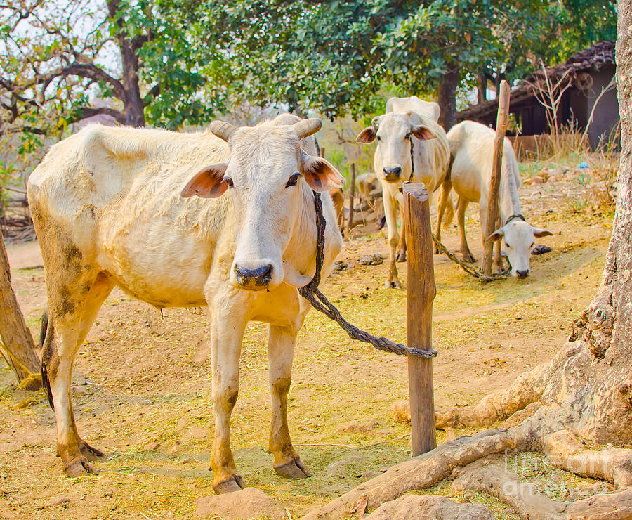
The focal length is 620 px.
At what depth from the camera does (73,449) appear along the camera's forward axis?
13.1ft

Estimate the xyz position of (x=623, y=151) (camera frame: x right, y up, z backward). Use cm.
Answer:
(152, 54, -306)

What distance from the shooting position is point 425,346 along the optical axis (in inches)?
120

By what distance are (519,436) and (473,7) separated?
1038 centimetres

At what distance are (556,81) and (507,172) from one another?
11.2 metres

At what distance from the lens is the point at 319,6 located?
1202cm

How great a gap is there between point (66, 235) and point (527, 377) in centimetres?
302

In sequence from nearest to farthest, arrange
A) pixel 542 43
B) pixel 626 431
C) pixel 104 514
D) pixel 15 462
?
pixel 626 431 < pixel 104 514 < pixel 15 462 < pixel 542 43

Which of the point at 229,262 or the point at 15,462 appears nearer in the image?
the point at 229,262

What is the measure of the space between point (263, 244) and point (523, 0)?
11.8 meters

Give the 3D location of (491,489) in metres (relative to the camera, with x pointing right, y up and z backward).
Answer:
(0.75, -0.97, -2.63)

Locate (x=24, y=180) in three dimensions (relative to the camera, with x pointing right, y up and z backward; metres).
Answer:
(-7.85, 2.12, -16.66)

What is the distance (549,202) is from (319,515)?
964cm

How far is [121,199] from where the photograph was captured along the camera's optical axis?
13.0ft

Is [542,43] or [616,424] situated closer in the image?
[616,424]

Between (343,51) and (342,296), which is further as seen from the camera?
(343,51)

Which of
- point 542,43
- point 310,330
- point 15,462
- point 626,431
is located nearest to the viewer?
point 626,431

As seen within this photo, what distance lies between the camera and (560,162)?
551 inches

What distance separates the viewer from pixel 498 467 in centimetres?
274

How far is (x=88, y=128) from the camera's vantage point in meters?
4.20

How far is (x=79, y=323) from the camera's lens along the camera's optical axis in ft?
13.9

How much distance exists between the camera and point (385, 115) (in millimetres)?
7965

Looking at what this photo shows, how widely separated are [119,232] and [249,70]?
29.4 ft
